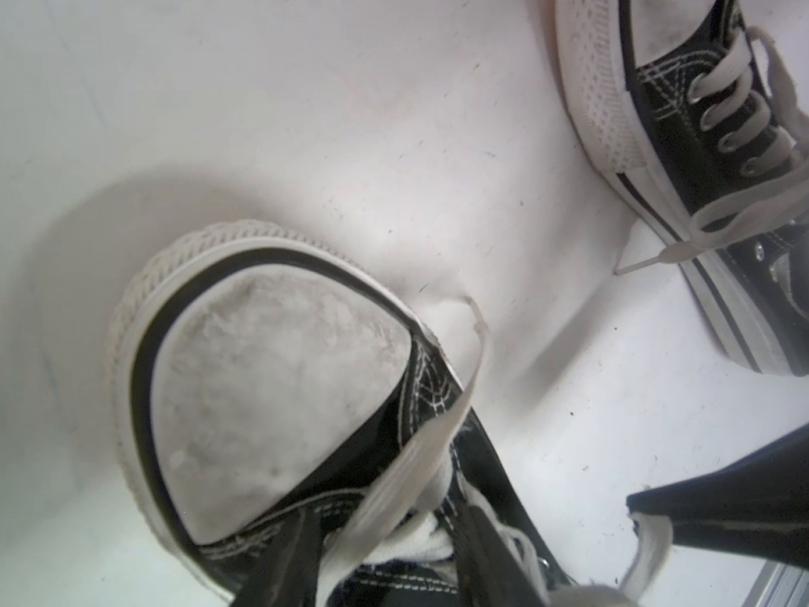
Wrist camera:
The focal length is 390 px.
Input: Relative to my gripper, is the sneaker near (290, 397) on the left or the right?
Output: left
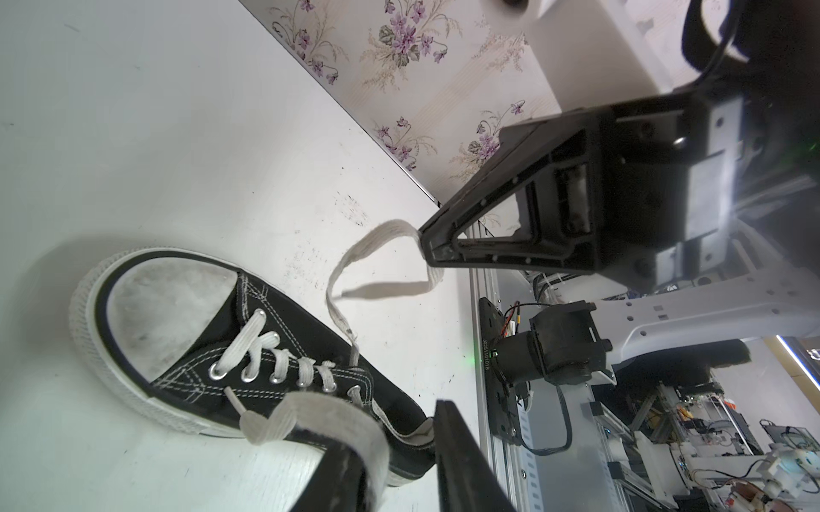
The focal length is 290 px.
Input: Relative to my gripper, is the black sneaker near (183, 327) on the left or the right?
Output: left
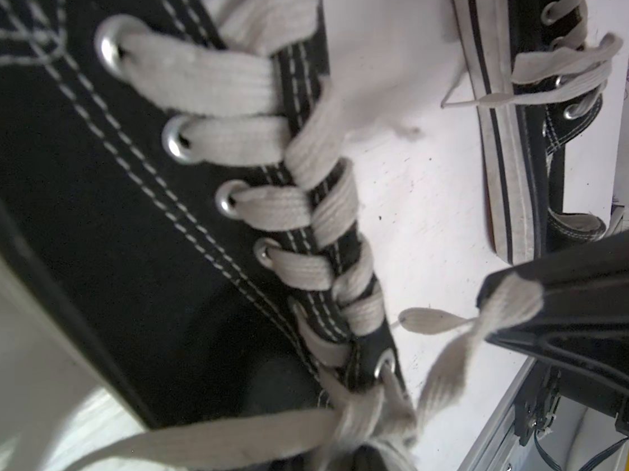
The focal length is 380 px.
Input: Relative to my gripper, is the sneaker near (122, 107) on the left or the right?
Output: left
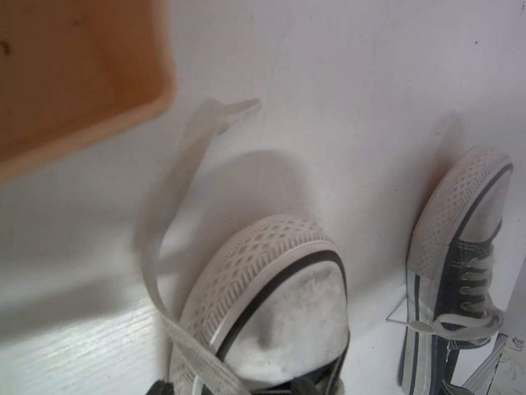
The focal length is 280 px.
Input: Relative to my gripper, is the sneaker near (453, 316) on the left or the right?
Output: right
